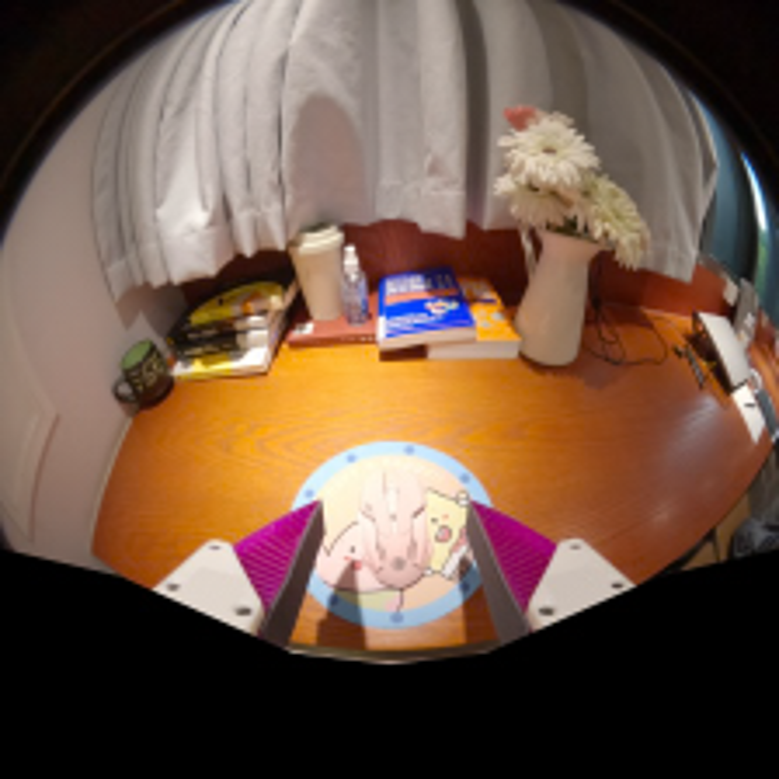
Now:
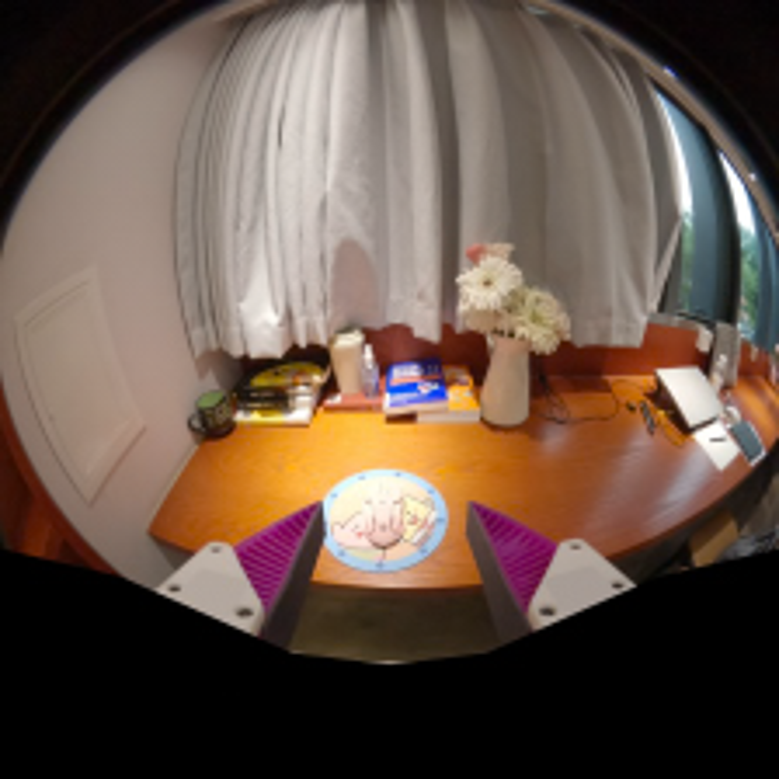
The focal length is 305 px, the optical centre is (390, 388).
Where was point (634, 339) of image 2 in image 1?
[685, 272]
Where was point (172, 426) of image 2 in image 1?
[96, 402]
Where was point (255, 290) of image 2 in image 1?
[179, 186]
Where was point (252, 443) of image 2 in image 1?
[194, 408]
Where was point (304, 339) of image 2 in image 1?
[250, 242]
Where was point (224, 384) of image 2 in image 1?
[160, 330]
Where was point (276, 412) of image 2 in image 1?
[222, 357]
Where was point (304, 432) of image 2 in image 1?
[261, 385]
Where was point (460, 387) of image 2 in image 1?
[486, 308]
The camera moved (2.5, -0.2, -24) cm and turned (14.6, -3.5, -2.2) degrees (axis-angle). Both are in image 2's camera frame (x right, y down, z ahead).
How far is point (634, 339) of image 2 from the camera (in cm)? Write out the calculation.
Match in image 1: (685, 272)
Lens distortion: too large to triangulate
Depth ≈ 62.5 cm
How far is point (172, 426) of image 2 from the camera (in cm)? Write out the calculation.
Match in image 1: (96, 402)
Lens distortion: too large to triangulate
Depth ≈ 56.9 cm
